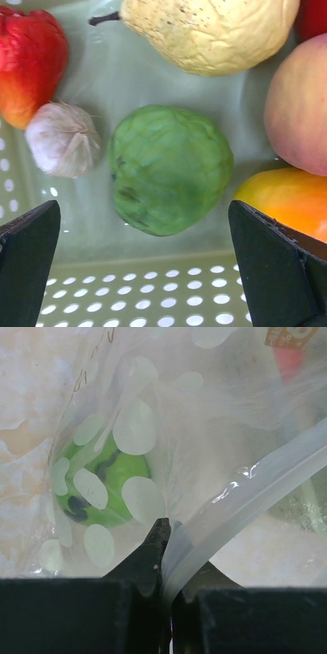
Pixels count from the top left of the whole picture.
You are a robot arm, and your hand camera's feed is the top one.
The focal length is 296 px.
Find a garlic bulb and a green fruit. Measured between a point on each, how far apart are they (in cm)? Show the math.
Garlic bulb: at (65, 139), depth: about 17.9 cm
Green fruit: at (169, 167), depth: about 16.0 cm
Offset across the image: about 6.5 cm
Depth offset = 17.9 - 16.0 = 1.9 cm
Distance = sqrt(offset across the image^2 + depth offset^2) = sqrt(6.5^2 + 1.9^2) = 6.8 cm
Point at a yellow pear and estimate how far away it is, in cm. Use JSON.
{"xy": [210, 27], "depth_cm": 13.2}
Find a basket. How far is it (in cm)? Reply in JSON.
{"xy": [169, 293], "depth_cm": 17.9}
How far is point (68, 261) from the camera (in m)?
0.236
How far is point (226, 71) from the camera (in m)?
0.157
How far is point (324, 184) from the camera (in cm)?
15.3
